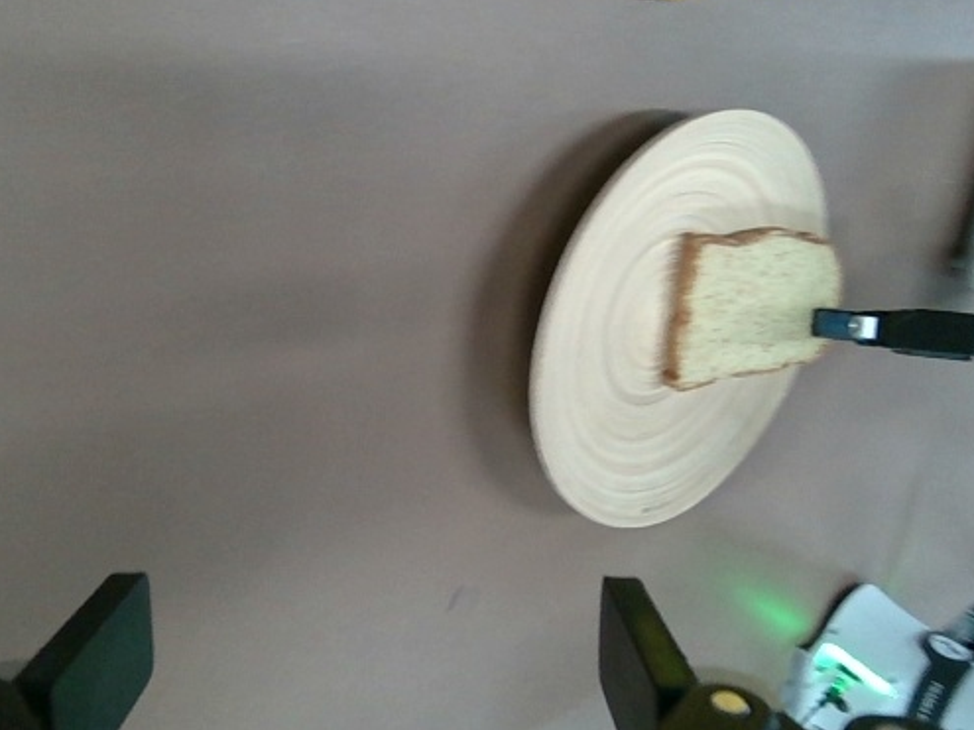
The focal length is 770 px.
gap between jaw tips and the plate near (634, 424), in centimeters? Number only. -> 42.6
